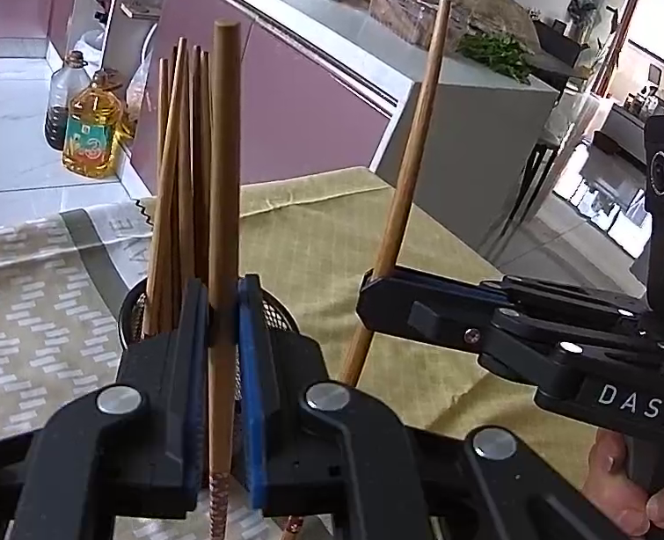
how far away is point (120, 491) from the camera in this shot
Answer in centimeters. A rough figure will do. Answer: About 7 cm
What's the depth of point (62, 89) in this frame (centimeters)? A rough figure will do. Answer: About 155 cm
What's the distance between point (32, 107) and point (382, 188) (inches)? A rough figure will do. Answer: About 68 in
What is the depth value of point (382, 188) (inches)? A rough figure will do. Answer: About 25 in
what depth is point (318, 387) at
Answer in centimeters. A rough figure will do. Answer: About 9 cm
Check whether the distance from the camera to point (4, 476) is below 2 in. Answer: No
